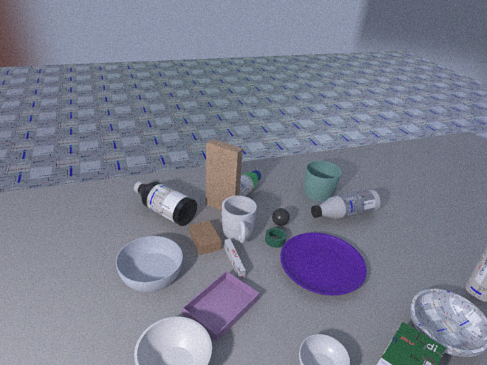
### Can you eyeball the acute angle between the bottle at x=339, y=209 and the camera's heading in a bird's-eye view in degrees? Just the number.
66

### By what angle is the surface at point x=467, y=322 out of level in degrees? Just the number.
35

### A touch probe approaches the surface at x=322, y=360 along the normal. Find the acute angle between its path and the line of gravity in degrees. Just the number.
0

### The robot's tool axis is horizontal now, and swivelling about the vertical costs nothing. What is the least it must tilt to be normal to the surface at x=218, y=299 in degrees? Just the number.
90

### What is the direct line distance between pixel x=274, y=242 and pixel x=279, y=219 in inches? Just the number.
2.7

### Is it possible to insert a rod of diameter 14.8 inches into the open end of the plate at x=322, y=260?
no

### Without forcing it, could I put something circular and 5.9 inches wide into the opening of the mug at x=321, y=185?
no

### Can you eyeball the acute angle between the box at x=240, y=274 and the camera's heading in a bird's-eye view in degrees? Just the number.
23

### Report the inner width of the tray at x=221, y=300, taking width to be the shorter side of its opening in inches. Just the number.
3.1

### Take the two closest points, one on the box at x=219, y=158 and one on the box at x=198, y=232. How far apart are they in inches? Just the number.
3.0

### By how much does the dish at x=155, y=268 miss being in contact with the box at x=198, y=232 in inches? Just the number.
1.8

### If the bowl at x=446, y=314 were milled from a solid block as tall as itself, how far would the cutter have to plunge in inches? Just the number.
1.3

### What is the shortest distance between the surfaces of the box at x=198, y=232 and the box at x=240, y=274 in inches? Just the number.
0.3

